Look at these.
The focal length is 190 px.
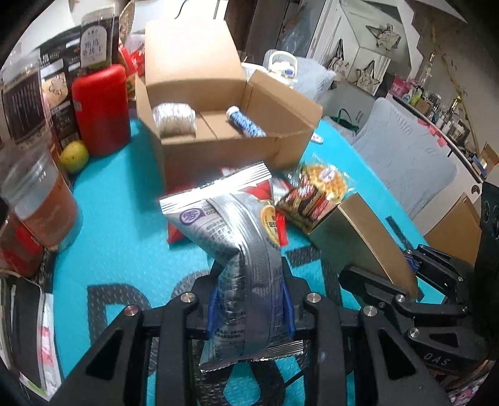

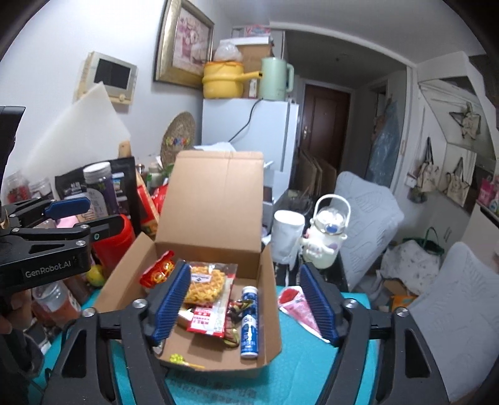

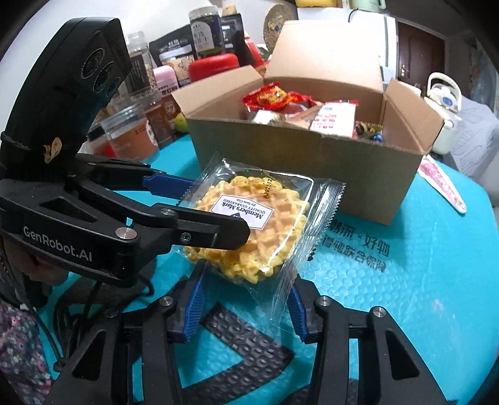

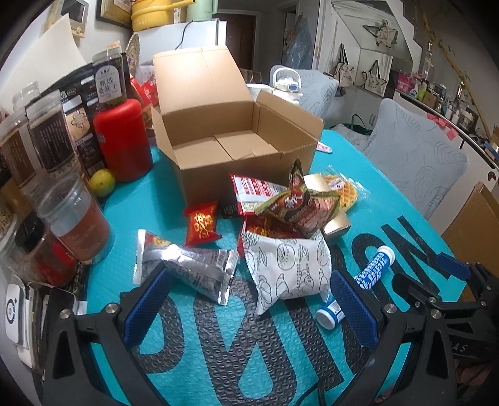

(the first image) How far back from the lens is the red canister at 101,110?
19.9 centimetres
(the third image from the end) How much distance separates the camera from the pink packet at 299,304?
35.2 centimetres
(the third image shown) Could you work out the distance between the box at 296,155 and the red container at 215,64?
25.7 centimetres
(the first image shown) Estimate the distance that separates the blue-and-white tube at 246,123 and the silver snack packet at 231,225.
31.2 centimetres
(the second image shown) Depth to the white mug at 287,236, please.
45.4 centimetres
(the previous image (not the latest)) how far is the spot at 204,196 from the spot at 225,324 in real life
9.7 centimetres
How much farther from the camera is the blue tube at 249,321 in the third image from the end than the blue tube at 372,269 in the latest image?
9.1 centimetres
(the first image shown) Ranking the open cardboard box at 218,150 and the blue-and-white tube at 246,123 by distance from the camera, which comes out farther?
the blue-and-white tube
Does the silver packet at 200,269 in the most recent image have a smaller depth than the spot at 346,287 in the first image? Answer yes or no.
no
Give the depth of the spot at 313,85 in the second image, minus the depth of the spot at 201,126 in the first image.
252.0 centimetres
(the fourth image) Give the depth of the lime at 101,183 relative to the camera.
27.2 centimetres
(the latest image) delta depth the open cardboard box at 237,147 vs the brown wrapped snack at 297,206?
21.4 centimetres
